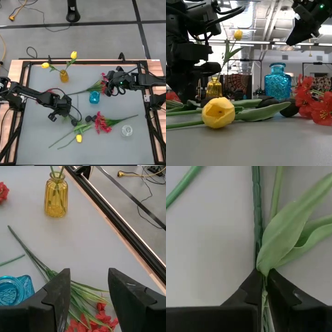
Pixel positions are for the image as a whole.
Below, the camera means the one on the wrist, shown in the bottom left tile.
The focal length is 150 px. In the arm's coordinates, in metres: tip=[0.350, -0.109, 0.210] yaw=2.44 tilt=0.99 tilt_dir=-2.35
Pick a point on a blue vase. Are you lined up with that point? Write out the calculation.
Blue vase: at (8, 289)
Spot straight below the gripper: (67, 327)
Error right in the image ≈ -0.083 m
Error up in the image ≈ 0.020 m
Image right, in the arm's axes = (cos(yaw), sin(yaw)) = (cos(2.44), sin(2.44)) = (-0.764, 0.645)
Image up, in the arm's axes = (-sin(yaw), cos(yaw)) = (-0.645, -0.764)
Move = error right × image right + error up × image up = -0.083 × (-0.764, 0.645) + 0.020 × (-0.645, -0.764) = (0.051, -0.069) m
New position = tip + move = (0.350, -0.109) + (0.051, -0.069) = (0.401, -0.178) m
Distance to move = √(0.051² + (-0.069)²) = 0.086 m
Lined up (within 0.02 m)? 0.086 ≥ 0.02, so no
